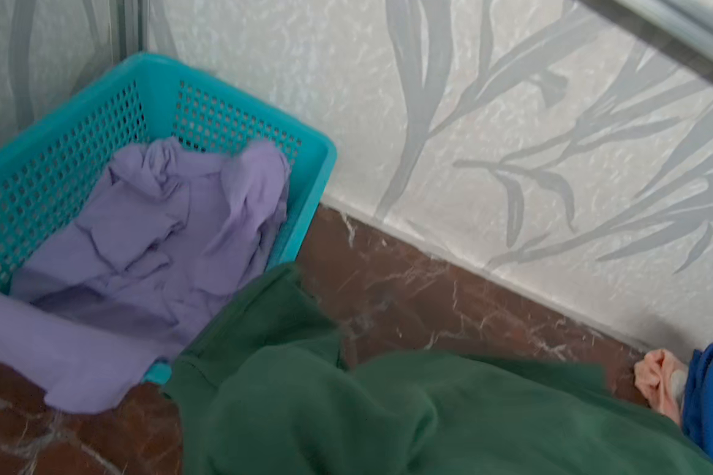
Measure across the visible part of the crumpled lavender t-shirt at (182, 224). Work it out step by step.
True size ≈ 33.6 cm
Edge pixels: (10, 367), (276, 147)
Apparent size = sqrt((276 - 10)^2 + (367 - 147)^2) = 345 px
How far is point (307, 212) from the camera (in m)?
0.450
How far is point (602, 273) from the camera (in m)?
0.667
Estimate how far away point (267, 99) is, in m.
0.573
